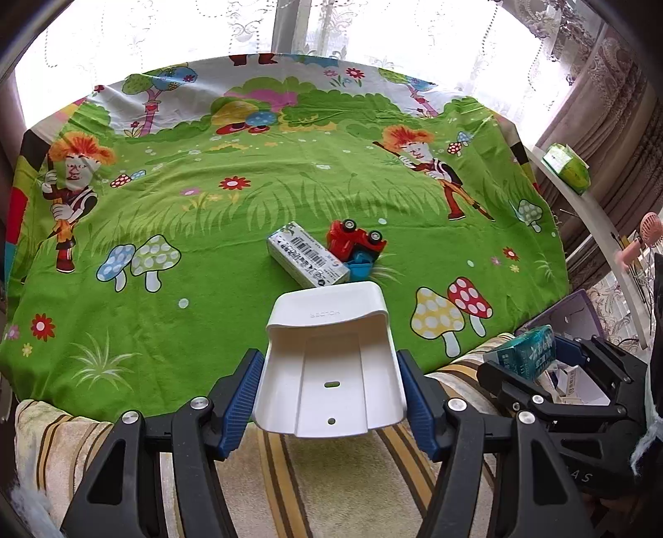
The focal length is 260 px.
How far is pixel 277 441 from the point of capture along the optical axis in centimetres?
12.5

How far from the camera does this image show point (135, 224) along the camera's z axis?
23.0 centimetres

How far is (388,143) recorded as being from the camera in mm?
414

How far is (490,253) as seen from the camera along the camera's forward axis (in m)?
0.301

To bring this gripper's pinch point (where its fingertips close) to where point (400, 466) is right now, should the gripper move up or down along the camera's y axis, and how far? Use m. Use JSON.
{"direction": "down", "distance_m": 0.058}

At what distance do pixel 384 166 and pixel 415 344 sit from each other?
0.289 meters

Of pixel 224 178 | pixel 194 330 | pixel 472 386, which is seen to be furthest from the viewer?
pixel 224 178

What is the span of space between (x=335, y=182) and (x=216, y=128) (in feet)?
0.847

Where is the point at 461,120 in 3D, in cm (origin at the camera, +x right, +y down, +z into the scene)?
(28.6, -35.2, 40.2)

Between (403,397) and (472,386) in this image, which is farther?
(472,386)

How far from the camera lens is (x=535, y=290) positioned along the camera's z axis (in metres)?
0.282

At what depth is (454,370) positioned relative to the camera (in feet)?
0.589

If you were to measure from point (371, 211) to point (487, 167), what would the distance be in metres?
0.295

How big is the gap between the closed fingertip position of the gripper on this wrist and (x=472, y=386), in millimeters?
112

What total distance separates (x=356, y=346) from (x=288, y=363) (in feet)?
0.112

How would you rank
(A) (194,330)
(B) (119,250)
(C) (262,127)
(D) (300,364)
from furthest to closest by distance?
(C) (262,127) → (B) (119,250) → (A) (194,330) → (D) (300,364)

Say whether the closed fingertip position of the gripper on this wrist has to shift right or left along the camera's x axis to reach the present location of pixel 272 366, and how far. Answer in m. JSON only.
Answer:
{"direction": "left", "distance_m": 0.025}

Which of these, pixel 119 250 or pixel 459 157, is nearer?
pixel 119 250

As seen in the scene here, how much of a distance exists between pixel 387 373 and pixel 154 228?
27.1 cm

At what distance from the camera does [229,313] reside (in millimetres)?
203

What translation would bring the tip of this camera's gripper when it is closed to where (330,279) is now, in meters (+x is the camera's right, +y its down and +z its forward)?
(0.003, -0.040, 0.076)

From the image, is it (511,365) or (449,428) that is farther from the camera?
(511,365)

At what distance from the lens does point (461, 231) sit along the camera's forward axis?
1.031 ft

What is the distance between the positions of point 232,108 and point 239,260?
35.2 cm

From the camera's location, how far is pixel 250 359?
0.101 meters

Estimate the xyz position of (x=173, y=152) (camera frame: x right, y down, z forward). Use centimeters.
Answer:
(-25.2, -22.0, 32.3)

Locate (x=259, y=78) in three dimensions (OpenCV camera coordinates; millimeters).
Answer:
(-140, -428, 381)
